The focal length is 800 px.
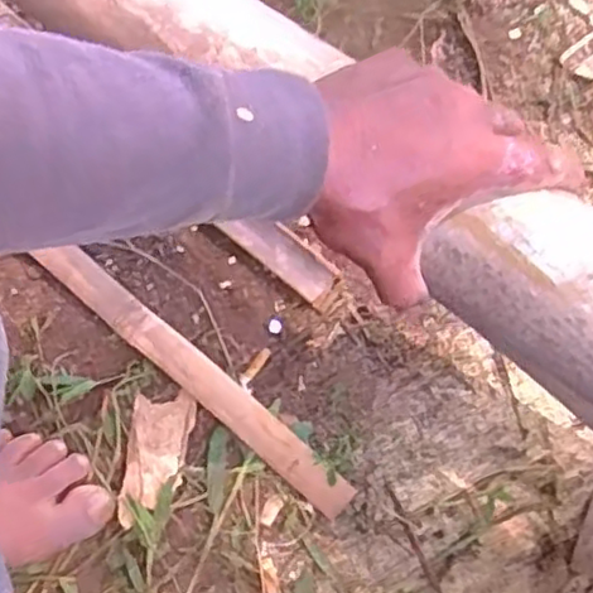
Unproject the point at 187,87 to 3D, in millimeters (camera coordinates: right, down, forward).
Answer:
(-46, -87, 343)

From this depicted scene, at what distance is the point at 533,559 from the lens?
58.4 centimetres

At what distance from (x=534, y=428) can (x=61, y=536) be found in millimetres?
361

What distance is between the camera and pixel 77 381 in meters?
0.606

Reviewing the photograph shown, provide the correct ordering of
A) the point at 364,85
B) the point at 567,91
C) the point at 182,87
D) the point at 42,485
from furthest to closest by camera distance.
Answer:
the point at 567,91 → the point at 42,485 → the point at 364,85 → the point at 182,87

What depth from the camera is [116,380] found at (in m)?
0.603

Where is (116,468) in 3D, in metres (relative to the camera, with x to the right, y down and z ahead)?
(-0.134, 0.128, 0.585)

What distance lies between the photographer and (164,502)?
21.91 inches

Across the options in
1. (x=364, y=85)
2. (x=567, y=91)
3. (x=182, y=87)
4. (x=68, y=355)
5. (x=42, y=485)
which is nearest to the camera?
(x=182, y=87)

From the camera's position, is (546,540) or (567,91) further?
(567,91)

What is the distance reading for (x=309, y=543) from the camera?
57.2cm

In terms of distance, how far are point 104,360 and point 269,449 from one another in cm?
14.7

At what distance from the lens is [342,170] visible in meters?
0.376

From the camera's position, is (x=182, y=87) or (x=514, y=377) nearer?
(x=182, y=87)

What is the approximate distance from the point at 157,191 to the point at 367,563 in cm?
35.2

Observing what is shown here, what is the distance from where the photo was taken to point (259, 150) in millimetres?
349

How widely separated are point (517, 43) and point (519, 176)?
39.1 cm

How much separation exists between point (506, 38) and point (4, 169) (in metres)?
0.558

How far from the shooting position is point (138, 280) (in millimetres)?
646

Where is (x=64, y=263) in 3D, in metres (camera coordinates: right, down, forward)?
(-0.182, -0.026, 0.624)

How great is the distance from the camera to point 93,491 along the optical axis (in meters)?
0.560

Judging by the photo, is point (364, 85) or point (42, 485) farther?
point (42, 485)

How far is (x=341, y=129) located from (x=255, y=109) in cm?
4.3
